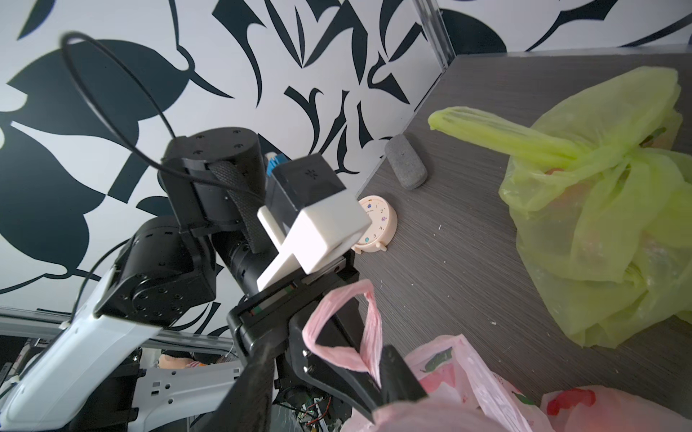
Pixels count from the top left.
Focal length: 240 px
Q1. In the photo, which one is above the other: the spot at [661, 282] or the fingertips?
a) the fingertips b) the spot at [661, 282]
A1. b)

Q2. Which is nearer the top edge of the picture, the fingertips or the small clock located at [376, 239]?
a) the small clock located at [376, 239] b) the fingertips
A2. a)

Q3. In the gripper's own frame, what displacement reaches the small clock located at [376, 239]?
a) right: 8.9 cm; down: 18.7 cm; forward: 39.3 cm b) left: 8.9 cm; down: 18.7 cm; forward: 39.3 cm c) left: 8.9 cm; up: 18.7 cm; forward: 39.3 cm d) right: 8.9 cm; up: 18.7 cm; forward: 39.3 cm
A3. a)

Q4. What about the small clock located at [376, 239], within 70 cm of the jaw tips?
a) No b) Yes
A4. b)

